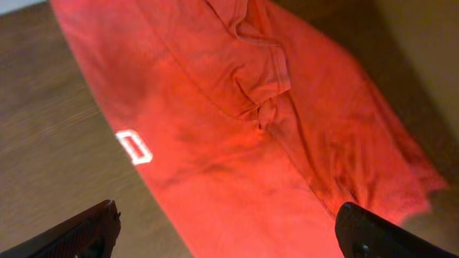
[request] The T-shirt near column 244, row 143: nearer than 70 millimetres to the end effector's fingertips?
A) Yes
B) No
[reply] B
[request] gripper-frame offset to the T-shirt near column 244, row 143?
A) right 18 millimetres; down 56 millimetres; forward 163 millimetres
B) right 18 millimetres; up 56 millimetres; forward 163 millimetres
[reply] A
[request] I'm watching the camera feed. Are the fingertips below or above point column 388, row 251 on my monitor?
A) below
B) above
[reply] B
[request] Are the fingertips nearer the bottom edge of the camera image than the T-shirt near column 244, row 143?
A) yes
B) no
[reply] A
